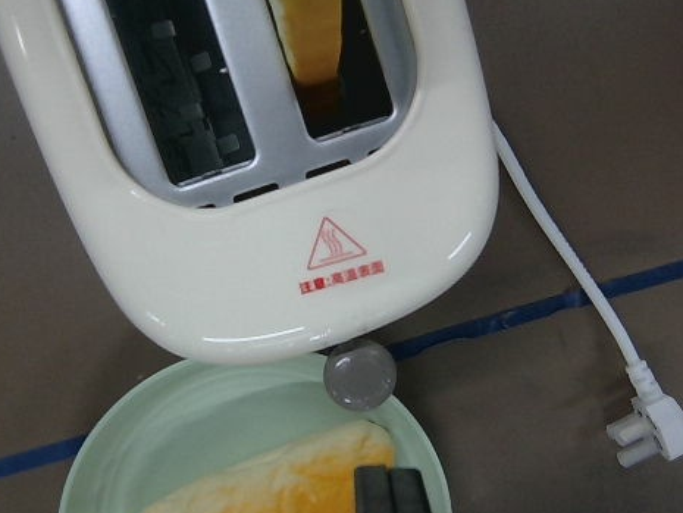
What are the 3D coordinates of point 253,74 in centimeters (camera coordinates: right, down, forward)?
(-2.5, -5.1, 19.3)

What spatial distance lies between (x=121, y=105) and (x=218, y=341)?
0.238 feet

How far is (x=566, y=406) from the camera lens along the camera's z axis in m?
0.375

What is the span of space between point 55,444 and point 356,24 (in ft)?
0.883

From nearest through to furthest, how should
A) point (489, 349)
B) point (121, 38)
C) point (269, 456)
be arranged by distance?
point (121, 38)
point (269, 456)
point (489, 349)

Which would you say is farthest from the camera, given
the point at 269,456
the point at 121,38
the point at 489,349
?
the point at 489,349

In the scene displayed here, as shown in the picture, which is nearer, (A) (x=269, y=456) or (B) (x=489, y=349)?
(A) (x=269, y=456)

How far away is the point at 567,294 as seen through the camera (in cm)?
36.9

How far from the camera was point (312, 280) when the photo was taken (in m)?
0.197

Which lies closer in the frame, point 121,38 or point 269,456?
point 121,38

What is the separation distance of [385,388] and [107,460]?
187 millimetres

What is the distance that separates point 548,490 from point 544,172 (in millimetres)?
175

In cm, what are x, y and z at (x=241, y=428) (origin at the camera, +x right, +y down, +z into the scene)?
(-5.2, 8.9, 35.4)

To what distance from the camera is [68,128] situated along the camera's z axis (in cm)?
18.8

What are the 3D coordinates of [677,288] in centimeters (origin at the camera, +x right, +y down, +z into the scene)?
(18.4, 1.8, 37.4)

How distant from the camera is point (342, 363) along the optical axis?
221 mm

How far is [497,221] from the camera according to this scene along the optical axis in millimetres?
360

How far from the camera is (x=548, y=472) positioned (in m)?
0.378

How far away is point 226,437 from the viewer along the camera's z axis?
35.3cm

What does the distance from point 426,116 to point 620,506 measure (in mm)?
293

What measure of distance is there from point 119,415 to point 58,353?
4.8 cm

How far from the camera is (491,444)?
0.373m

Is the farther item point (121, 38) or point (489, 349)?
point (489, 349)
